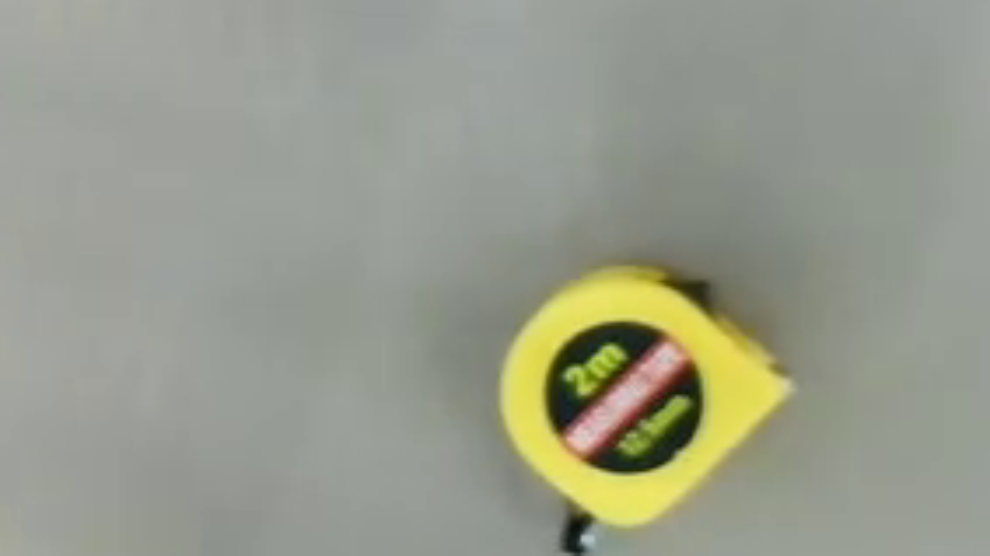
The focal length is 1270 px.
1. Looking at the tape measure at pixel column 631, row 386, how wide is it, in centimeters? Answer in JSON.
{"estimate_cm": 5.8}
